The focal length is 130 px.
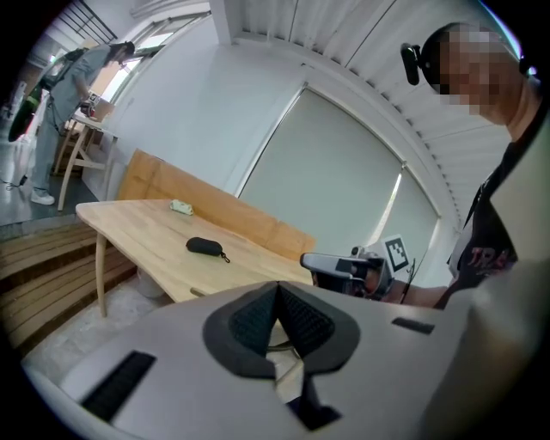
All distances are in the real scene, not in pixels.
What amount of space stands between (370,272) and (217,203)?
1039 millimetres

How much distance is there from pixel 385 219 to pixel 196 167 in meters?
2.201

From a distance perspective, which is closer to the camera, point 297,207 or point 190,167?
point 190,167

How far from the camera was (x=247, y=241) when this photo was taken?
0.999 metres

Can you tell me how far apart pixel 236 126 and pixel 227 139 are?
5.66 inches

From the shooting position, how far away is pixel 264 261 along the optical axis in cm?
79.8

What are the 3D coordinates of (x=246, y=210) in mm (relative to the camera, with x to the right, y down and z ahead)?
(-230, -70, 1026)

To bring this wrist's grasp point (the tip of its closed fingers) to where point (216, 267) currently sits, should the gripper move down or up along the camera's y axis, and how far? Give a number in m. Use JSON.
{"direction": "down", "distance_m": 0.152}

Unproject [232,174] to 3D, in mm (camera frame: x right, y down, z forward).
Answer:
(-347, -367, 1002)

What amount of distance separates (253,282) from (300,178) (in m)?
1.041

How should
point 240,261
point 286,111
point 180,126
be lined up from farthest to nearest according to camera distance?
point 286,111 > point 180,126 > point 240,261

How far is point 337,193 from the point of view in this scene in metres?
1.291

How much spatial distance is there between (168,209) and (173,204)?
4.2 cm

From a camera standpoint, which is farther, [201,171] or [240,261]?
[201,171]

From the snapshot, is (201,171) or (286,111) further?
(286,111)

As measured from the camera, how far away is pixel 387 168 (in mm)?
1301

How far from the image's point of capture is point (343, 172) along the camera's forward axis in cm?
126.6

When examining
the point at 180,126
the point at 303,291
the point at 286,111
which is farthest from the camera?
the point at 286,111

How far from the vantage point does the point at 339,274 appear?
0.171 m

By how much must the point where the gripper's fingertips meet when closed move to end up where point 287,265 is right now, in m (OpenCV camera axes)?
(0.086, 0.291, 0.817)

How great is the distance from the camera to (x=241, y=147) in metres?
0.982

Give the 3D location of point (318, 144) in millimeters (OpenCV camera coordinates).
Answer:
(453, -771, 1206)

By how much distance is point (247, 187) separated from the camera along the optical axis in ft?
3.945

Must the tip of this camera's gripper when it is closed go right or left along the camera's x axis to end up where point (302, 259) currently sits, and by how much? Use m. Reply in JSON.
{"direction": "right", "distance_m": 0.036}

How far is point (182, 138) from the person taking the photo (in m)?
0.919

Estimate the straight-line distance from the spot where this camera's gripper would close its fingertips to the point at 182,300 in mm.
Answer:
345

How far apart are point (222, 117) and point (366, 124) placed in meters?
1.623
